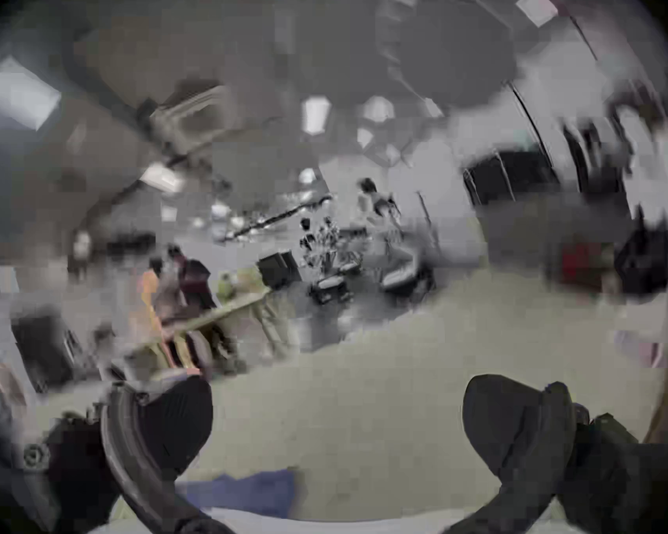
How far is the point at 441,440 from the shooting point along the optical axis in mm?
362

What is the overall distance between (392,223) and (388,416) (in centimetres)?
227.8

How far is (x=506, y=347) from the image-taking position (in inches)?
22.84

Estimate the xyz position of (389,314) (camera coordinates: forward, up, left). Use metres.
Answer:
(2.501, -0.557, -0.648)

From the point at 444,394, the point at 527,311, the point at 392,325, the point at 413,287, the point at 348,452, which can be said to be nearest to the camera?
the point at 348,452

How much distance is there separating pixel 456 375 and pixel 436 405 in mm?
138

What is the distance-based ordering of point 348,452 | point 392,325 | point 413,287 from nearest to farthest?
point 348,452
point 392,325
point 413,287

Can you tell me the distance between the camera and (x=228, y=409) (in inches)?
26.32

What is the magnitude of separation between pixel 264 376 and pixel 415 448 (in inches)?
28.89

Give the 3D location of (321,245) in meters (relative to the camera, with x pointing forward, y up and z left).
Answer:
(4.063, 0.395, 0.227)

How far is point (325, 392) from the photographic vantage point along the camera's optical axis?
69.3cm

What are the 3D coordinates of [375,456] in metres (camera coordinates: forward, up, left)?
(0.381, -0.430, -0.091)

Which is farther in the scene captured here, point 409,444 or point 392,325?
point 392,325

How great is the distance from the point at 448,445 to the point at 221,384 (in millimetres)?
970

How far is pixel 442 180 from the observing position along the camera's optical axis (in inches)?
105.40

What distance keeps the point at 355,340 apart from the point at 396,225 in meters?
1.848

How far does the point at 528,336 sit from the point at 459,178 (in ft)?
7.967

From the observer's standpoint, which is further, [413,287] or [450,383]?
[413,287]

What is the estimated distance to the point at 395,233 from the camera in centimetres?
257.2

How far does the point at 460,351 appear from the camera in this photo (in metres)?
0.678

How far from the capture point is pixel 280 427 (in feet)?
1.793

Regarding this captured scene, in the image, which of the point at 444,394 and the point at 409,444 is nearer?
the point at 409,444

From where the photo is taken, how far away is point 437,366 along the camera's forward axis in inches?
25.68
